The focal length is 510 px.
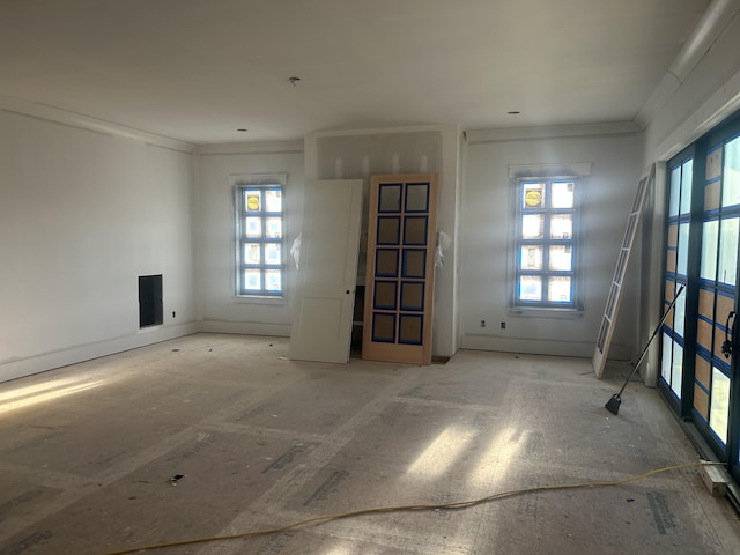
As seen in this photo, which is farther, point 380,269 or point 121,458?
point 380,269

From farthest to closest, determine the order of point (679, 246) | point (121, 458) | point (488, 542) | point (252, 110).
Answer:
1. point (252, 110)
2. point (679, 246)
3. point (121, 458)
4. point (488, 542)

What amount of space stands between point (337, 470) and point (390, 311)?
3.08 meters

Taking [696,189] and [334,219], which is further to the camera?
[334,219]

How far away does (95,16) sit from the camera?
10.5 ft

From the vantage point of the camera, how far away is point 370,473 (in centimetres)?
311

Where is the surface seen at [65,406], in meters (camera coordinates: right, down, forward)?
(-2.62, 1.11, 4.37)

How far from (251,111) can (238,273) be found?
9.36 feet

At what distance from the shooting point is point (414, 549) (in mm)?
2324

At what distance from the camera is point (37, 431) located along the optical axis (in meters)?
3.80

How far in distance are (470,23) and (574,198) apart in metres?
3.62

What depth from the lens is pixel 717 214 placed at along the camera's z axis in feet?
11.4

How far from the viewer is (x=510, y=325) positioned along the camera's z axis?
6535mm

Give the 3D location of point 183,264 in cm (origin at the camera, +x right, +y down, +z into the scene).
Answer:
(-280, -20, 761)

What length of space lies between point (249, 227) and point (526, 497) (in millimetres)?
5970

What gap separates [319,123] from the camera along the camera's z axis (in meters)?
6.16

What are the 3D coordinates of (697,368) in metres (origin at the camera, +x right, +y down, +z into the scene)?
(2.43, 0.67, 3.76)

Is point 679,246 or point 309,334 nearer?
point 679,246

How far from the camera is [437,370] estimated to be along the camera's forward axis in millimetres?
5625

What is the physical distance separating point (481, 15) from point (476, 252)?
3759 millimetres

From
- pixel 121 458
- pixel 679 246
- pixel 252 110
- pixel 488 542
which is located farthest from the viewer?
pixel 252 110

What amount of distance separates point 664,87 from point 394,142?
2.93 m

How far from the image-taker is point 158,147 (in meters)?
7.05
